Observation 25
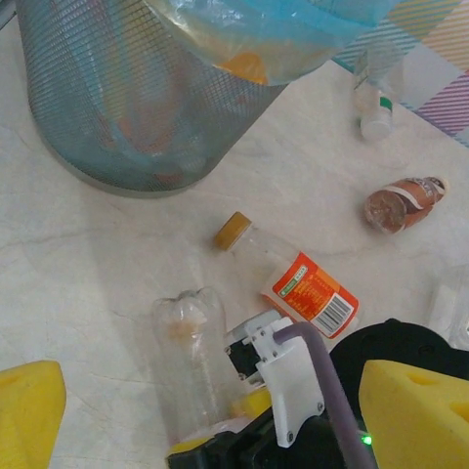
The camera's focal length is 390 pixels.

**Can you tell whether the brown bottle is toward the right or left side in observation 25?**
right

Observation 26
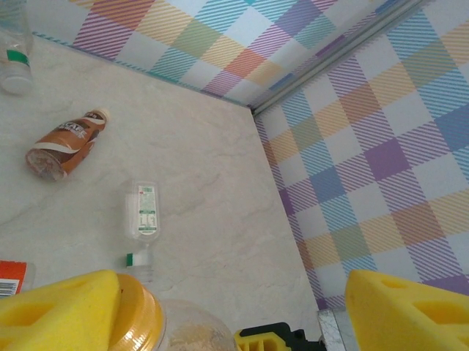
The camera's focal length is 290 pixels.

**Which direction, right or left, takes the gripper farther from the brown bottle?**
right

